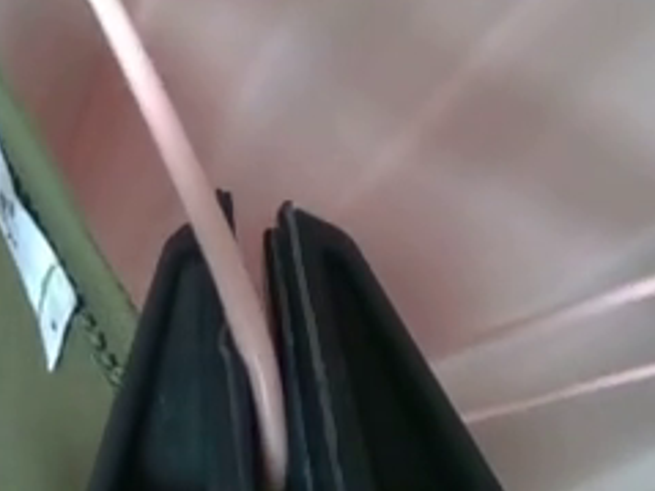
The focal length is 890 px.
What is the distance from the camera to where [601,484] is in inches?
30.81

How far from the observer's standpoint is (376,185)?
58.0 centimetres

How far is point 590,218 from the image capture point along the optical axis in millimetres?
559

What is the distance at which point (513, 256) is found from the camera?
23.61 inches

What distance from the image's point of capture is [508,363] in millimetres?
679

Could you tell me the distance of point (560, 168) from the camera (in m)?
0.534

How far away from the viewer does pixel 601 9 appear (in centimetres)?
45.2

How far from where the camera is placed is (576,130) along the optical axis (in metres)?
0.511

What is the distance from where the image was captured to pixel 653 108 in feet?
1.606

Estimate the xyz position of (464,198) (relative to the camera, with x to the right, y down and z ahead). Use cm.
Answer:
(8.3, -2.9, 57.0)

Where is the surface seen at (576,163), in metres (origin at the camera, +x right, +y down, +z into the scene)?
(0.139, -0.046, 0.530)

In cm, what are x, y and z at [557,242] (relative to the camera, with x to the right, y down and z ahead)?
(14.1, -0.1, 58.2)
